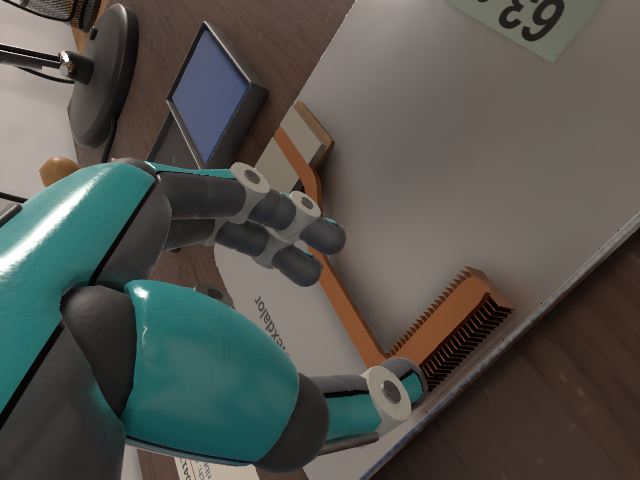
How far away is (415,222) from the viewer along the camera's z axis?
0.615 feet

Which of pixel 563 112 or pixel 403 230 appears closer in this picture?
pixel 563 112

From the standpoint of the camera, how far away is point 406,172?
195 millimetres

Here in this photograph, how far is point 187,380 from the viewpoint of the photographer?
5.6 centimetres

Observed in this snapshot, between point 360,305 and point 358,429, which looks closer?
point 358,429

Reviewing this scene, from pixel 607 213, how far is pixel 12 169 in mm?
607

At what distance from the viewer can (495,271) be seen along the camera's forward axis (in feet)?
0.525

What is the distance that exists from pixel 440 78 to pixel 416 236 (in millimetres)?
64

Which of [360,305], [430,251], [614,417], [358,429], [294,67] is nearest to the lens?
[358,429]

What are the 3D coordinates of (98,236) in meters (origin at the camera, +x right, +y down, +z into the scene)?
(-0.030, 0.000, 0.064)

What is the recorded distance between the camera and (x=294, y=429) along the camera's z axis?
2.64 inches

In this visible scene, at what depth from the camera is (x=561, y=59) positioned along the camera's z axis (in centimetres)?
15.6

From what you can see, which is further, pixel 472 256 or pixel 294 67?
pixel 294 67

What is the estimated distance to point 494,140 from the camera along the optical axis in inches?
6.63

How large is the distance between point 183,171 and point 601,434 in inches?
5.63

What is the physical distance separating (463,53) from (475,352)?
0.112 metres

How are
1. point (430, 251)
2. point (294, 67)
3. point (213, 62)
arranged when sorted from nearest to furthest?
1. point (430, 251)
2. point (294, 67)
3. point (213, 62)

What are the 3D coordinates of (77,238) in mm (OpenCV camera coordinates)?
(-31, 0, 62)

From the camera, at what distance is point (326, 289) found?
7.94 inches

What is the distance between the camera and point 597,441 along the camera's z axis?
14.6 cm

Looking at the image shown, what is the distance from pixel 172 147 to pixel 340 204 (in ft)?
0.765

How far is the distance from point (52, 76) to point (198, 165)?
54.9 centimetres

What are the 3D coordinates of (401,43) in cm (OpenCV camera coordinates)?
(3.5, -8.5, 20.9)
